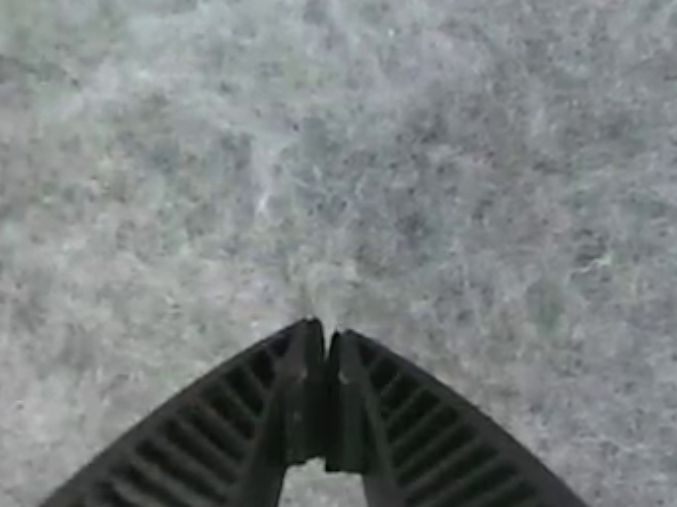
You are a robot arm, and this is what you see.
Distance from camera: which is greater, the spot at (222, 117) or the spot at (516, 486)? the spot at (222, 117)
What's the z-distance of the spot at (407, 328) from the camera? 142 mm
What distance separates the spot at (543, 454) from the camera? 146 mm
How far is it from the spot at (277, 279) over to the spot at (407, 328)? 22 mm
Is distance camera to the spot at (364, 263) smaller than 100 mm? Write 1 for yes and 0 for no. 0
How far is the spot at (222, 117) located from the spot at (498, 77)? 43 mm
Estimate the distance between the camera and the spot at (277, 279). 140 mm
